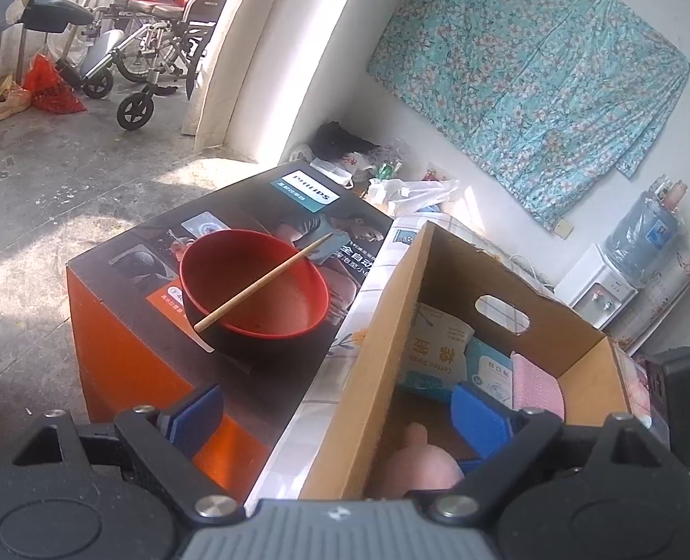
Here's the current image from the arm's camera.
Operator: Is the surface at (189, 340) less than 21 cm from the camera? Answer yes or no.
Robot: no
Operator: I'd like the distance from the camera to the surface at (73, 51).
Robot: 138 cm
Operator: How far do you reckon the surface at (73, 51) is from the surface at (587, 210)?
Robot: 264 cm
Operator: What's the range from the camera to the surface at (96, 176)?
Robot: 122 cm
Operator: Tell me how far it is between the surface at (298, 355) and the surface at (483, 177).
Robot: 180 cm
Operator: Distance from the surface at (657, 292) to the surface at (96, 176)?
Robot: 255 cm
